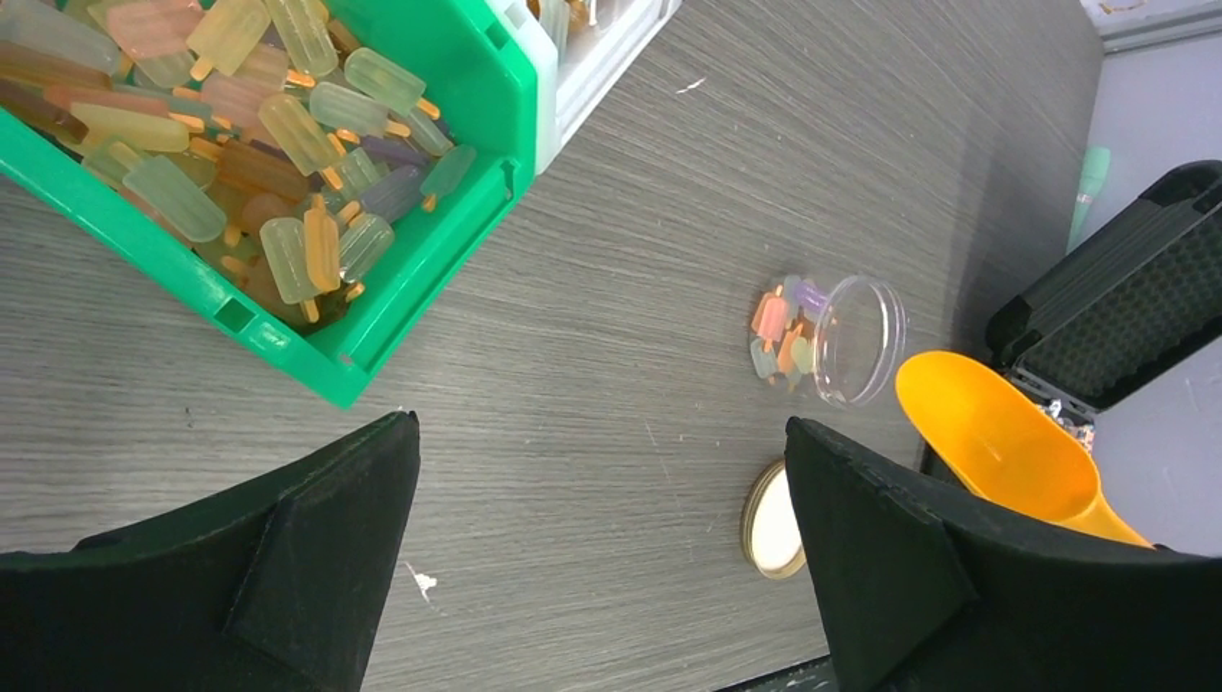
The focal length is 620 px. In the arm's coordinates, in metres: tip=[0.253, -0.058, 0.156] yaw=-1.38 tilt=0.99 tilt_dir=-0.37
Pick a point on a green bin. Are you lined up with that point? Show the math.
Green bin: at (443, 36)
Going straight down, the gripper lands at: (388, 368)
Offset right in the picture ≈ 0.000 m
Offset up in the picture ≈ 0.114 m
Picture right, in the arm's axes = (cos(yaw), sin(yaw)) = (cos(-1.38), sin(-1.38)) = (0.190, -0.982)
Picture up, in the arm's axes = (-sin(yaw), cos(yaw)) = (0.982, 0.190)
Move = offset right * picture right + offset up * picture up = 0.000 * (0.190, -0.982) + 0.114 * (0.982, 0.190) = (0.112, 0.022) m
Goal = tip + move = (0.253, -0.058) + (0.112, 0.022) = (0.365, -0.036) m
Distance to move = sqrt(0.112^2 + 0.022^2) = 0.114 m
Lined up (within 0.02 m)? 0.114 >= 0.02, so no
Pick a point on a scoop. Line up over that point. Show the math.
Scoop: at (1003, 446)
Going straight down, the gripper lands at: (388, 368)
Offset right in the picture ≈ 0.307 m
Offset up in the picture ≈ -0.057 m
Picture right, in the arm's axes = (cos(yaw), sin(yaw)) = (cos(-1.38), sin(-1.38)) = (0.190, -0.982)
Picture up, in the arm's axes = (-sin(yaw), cos(yaw)) = (0.982, 0.190)
Move = offset right * picture right + offset up * picture up = 0.307 * (0.190, -0.982) + (-0.057) * (0.982, 0.190) = (0.002, -0.312) m
Goal = tip + move = (0.253, -0.058) + (0.002, -0.312) = (0.255, -0.370) m
Distance to move = sqrt(0.002^2 + (-0.312)^2) = 0.312 m
Lined up already (within 0.02 m)? 0.312 >= 0.02, so no
